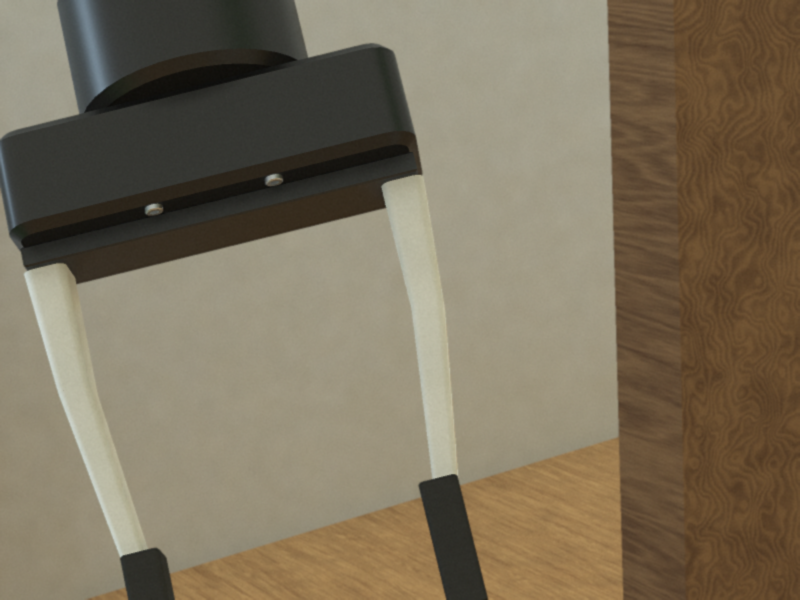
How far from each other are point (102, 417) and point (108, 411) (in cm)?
340.2

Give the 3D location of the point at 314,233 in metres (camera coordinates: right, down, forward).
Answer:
(-0.164, -0.127, 4.254)

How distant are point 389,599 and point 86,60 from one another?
3.352m

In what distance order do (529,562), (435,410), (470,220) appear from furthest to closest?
1. (470,220)
2. (529,562)
3. (435,410)

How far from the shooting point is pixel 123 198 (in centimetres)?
60.7

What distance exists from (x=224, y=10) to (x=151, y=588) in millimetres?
159

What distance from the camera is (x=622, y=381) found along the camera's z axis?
8.010ft

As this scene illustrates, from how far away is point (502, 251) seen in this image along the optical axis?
460.1cm

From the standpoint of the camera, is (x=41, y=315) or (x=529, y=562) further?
(x=529, y=562)

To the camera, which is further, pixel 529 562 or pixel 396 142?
pixel 529 562

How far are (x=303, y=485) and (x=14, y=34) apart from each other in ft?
3.563

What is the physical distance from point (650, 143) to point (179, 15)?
1.756 m

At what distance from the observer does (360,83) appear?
0.612m

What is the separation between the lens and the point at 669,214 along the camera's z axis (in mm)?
2322

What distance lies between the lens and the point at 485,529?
429.4 cm

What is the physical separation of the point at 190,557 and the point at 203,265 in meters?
0.549

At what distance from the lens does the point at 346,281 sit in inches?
170.19

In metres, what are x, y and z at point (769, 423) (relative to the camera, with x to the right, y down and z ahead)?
(0.402, 0.134, 2.413)

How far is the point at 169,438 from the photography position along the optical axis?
4079 millimetres

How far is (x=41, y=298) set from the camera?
615 mm

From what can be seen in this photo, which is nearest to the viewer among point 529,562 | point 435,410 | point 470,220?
point 435,410

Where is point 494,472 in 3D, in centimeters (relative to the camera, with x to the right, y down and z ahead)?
(19.9, 36.3, 466.3)
